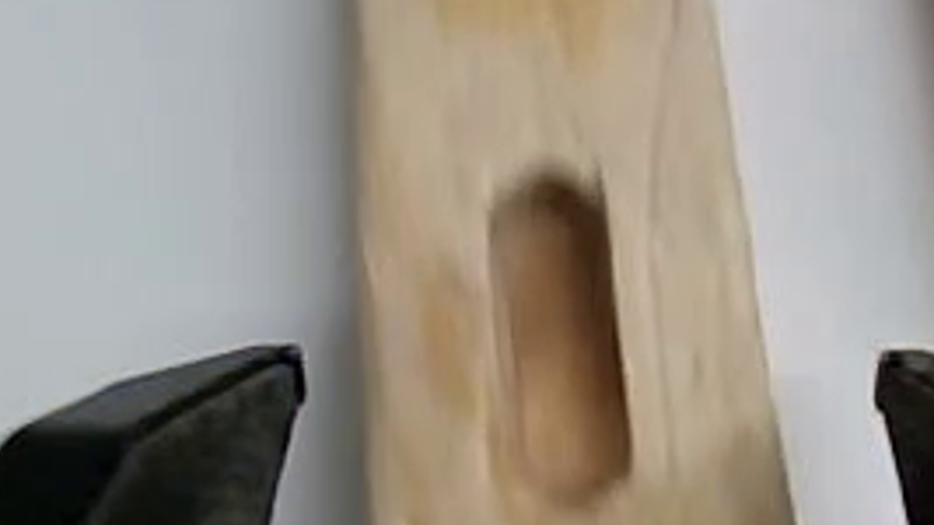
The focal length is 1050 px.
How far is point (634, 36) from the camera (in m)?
0.103
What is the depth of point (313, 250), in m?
0.121
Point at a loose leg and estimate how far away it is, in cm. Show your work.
Location: (526, 29)
Opposite edges: (360, 308), (751, 246)
Size in pixels = sqrt((751 - 360)^2 + (308 - 246)^2) = 396 px
Physical size ≈ 3.6 cm
Depth = focal length * physical size / size in pixels = 1050 * 3.6 / 396 = 9.5 cm
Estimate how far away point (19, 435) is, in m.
0.071
